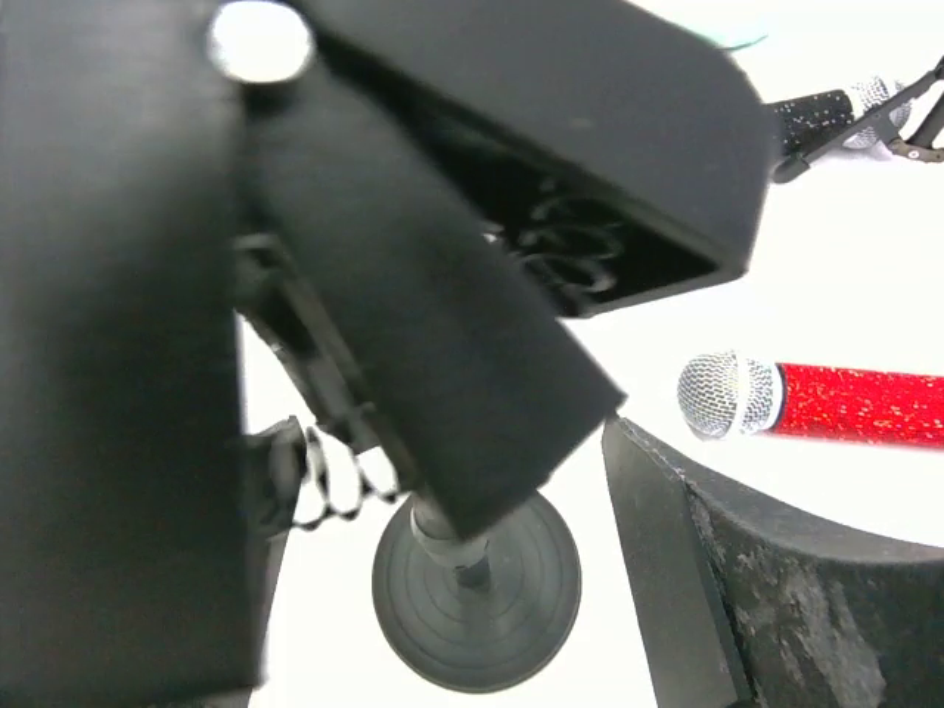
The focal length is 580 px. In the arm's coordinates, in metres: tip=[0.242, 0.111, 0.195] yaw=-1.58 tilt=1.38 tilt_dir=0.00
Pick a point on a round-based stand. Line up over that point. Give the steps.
Round-based stand: at (469, 637)
Going straight down, the gripper lands at: (485, 560)
Offset right in the image ≈ -0.009 m
Offset up in the image ≈ -0.037 m
Image right, in the arm's axes = (cos(yaw), sin(yaw)) = (cos(-1.58), sin(-1.58)) = (-0.009, -1.000)
Image up, in the arm's axes = (-sin(yaw), cos(yaw)) = (1.000, -0.009)
Move = offset right × image right + offset up × image up = -0.009 × (-0.009, -1.000) + (-0.037) × (1.000, -0.009) = (-0.037, 0.009) m
New position = tip + move = (0.242, 0.111) + (-0.037, 0.009) = (0.205, 0.120) m
Distance to move = √((-0.037)² + 0.009²) = 0.038 m
Already lined up (within 0.02 m)? 0.038 ≥ 0.02, so no
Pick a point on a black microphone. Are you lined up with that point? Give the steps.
Black microphone: at (807, 117)
Going straight down, the gripper lands at: (485, 560)
Offset right in the image ≈ 0.229 m
Offset up in the image ≈ 0.278 m
Image right, in the arm's axes = (cos(yaw), sin(yaw)) = (cos(-1.58), sin(-1.58)) = (-0.009, -1.000)
Image up, in the arm's axes = (-sin(yaw), cos(yaw)) = (1.000, -0.009)
Move = offset right × image right + offset up × image up = 0.229 × (-0.009, -1.000) + 0.278 × (1.000, -0.009) = (0.276, -0.232) m
New position = tip + move = (0.242, 0.111) + (0.276, -0.232) = (0.518, -0.121) m
Distance to move = √(0.276² + (-0.232)²) = 0.361 m
Lined up (within 0.02 m)? 0.361 ≥ 0.02, so no
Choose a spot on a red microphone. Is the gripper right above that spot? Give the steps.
Red microphone: at (732, 394)
Going straight down, the gripper lands at: (485, 560)
Offset right in the image ≈ 0.129 m
Offset up in the image ≈ 0.070 m
Image right, in the arm's axes = (cos(yaw), sin(yaw)) = (cos(-1.58), sin(-1.58)) = (-0.009, -1.000)
Image up, in the arm's axes = (-sin(yaw), cos(yaw)) = (1.000, -0.009)
Move = offset right × image right + offset up × image up = 0.129 × (-0.009, -1.000) + 0.070 × (1.000, -0.009) = (0.069, -0.130) m
New position = tip + move = (0.242, 0.111) + (0.069, -0.130) = (0.311, -0.019) m
Distance to move = √(0.069² + (-0.130)²) = 0.147 m
Lined up (within 0.02 m)? 0.147 ≥ 0.02, so no
